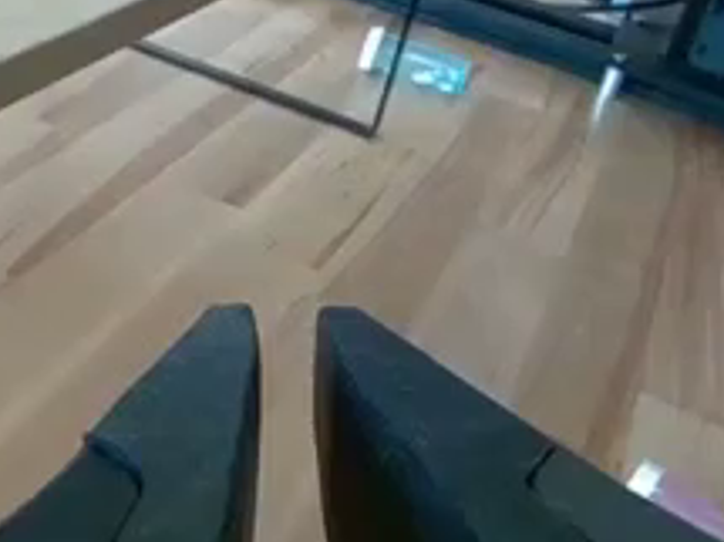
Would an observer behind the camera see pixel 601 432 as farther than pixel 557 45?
No

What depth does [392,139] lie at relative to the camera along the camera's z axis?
0.589 m

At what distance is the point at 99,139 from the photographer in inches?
19.91

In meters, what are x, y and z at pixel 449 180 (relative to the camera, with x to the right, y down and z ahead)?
(0.043, -0.047, 0.566)

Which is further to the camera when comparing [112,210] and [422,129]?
[422,129]

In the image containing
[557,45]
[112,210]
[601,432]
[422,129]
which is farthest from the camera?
[557,45]

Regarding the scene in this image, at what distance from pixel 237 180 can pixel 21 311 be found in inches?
5.92

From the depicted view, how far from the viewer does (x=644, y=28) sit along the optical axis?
0.786m

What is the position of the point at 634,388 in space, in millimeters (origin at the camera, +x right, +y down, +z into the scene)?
(104, 45, 452)

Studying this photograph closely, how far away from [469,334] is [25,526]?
1.297ft

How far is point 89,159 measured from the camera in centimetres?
48.8

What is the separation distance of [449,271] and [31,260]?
18.3cm

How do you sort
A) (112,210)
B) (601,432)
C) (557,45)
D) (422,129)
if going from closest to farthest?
(601,432) → (112,210) → (422,129) → (557,45)

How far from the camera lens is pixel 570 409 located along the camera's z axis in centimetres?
42.7

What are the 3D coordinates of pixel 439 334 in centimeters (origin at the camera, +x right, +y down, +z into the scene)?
(2.9, 2.4, 44.7)

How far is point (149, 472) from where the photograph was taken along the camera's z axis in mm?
70

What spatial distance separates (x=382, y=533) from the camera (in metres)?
0.084

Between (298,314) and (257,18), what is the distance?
1.062 feet

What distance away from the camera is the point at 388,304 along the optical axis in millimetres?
454

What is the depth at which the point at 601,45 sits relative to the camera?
0.764 meters

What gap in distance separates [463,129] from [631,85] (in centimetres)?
16.7

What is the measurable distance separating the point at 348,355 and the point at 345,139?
487mm
